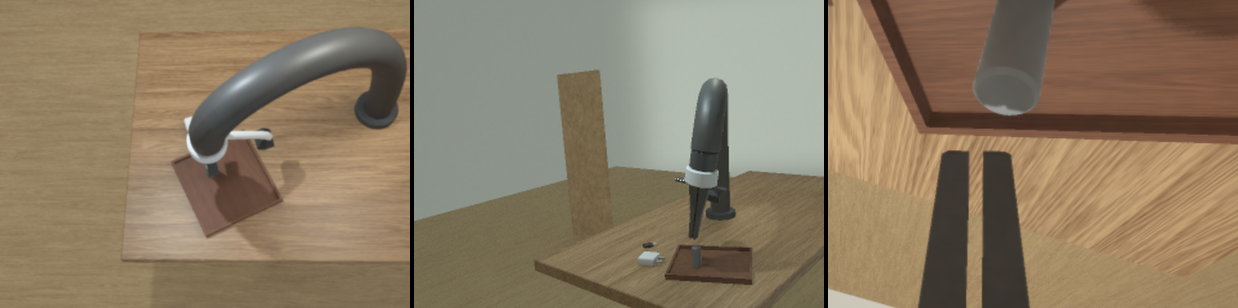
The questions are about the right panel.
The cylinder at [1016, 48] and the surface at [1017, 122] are 0.079 meters apart.
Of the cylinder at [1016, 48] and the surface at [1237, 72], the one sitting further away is the surface at [1237, 72].
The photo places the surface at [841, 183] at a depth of 2.300 meters.
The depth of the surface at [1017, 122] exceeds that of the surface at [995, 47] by 0.076 meters.
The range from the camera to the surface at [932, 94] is 0.197 meters.
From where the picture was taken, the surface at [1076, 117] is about 0.196 meters away.
